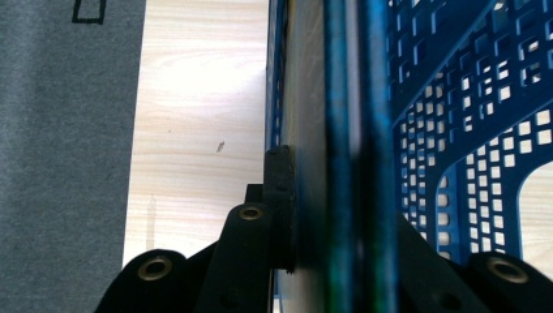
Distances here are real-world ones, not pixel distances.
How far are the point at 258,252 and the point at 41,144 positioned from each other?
118.2 centimetres

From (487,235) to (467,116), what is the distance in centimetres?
16.0

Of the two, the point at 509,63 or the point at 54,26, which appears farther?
the point at 54,26

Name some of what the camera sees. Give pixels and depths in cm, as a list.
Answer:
- perforated rack wall (470,131): 23.0 cm

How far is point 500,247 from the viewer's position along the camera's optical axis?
0.968ft

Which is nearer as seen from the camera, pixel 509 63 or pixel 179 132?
pixel 509 63

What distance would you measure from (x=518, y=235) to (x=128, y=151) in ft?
3.289

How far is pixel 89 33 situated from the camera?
98.7cm

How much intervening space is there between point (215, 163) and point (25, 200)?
3.120 ft

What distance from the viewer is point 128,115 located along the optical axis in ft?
3.160

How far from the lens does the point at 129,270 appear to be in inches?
2.42

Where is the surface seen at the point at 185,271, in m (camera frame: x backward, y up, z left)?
(-0.063, -0.026, 0.020)

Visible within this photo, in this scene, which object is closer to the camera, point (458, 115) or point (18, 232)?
point (458, 115)

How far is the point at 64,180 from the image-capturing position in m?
0.936

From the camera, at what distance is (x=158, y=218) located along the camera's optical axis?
34.7cm

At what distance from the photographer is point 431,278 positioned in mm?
56

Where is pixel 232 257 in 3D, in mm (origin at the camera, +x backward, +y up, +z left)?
(-62, -22, 9)

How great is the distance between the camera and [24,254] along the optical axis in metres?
0.910
